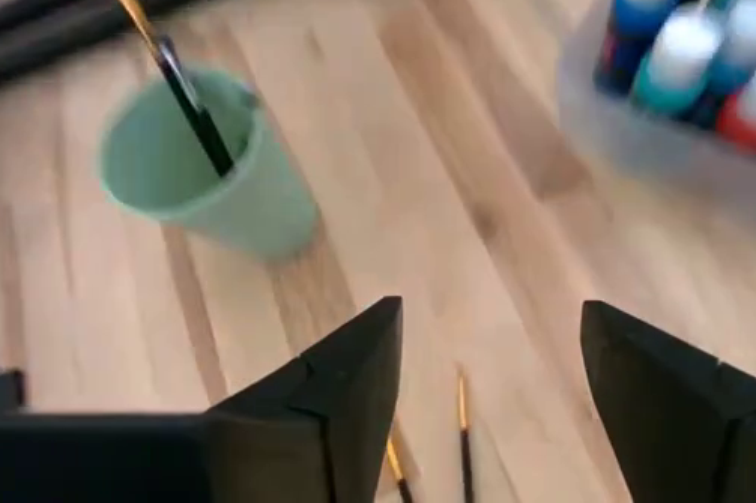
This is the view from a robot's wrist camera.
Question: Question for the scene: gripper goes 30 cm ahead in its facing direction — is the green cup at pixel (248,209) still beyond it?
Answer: no

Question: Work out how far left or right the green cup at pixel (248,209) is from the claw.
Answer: left 11.4 cm

